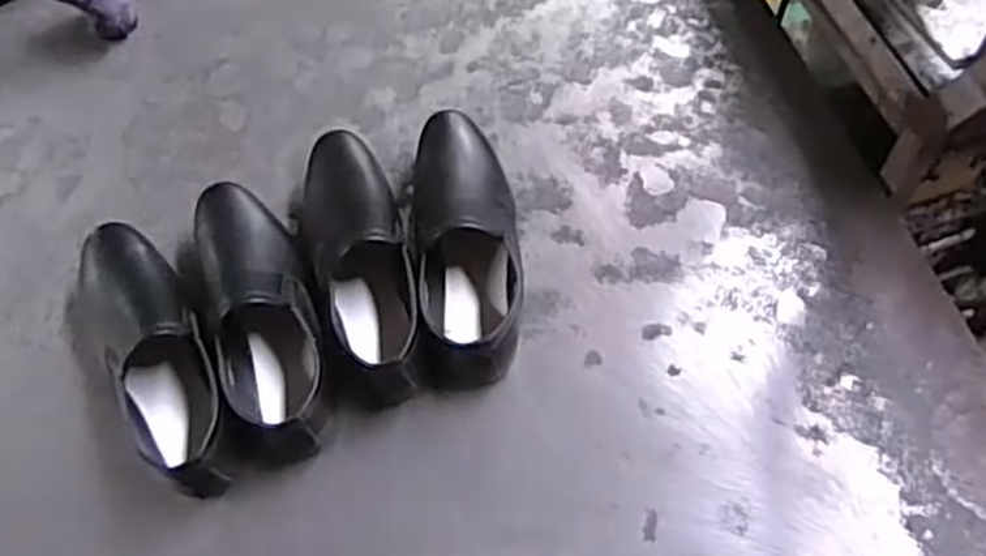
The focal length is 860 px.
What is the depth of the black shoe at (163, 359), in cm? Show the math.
Edges: (98, 225), (215, 495)
Real span across the line of sight ≈ 26.9 cm
Span in the image = sqrt((215 - 98)^2 + (495 - 225)^2) = 294 px
Depth = focal length * real span / span in the image = 860 * 26.9 / 294 = 78.7 cm
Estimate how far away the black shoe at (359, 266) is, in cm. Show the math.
Edges: (323, 136), (402, 401)
Real span across the line of sight ≈ 26.7 cm
Span in the image = sqrt((402 - 323)^2 + (401 - 136)^2) = 277 px
Depth = focal length * real span / span in the image = 860 * 26.7 / 277 = 82.9 cm
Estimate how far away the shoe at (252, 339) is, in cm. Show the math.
Edges: (230, 182), (294, 462)
Real span across the line of sight ≈ 26.7 cm
Span in the image = sqrt((294 - 230)^2 + (462 - 182)^2) = 287 px
Depth = focal length * real span / span in the image = 860 * 26.7 / 287 = 80.0 cm
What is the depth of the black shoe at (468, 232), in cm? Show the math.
Edges: (450, 109), (482, 386)
Real span across the line of sight ≈ 27.1 cm
Span in the image = sqrt((482 - 450)^2 + (386 - 109)^2) = 279 px
Depth = focal length * real span / span in the image = 860 * 27.1 / 279 = 83.5 cm
